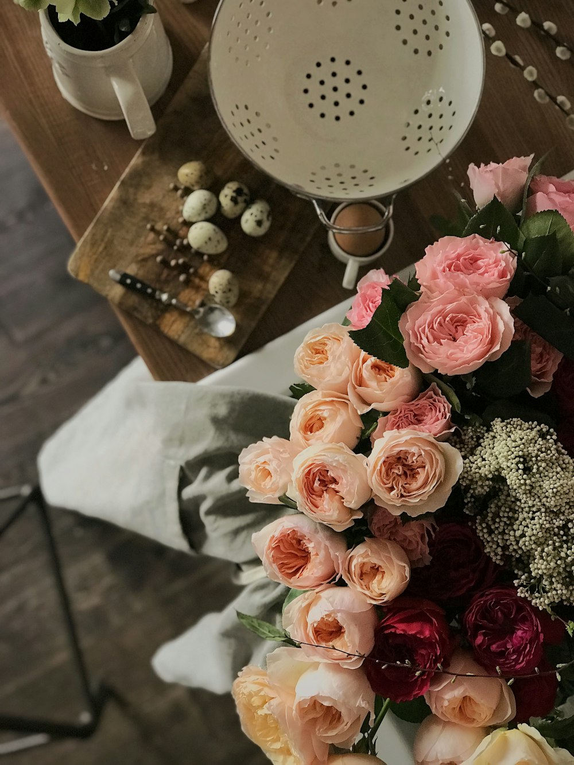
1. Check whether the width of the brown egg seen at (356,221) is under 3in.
Yes.
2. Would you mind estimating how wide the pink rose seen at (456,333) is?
About 3.1in.
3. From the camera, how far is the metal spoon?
About 43.9in.
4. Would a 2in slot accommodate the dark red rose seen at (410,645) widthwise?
No.
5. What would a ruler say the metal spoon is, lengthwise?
About 5.6in.
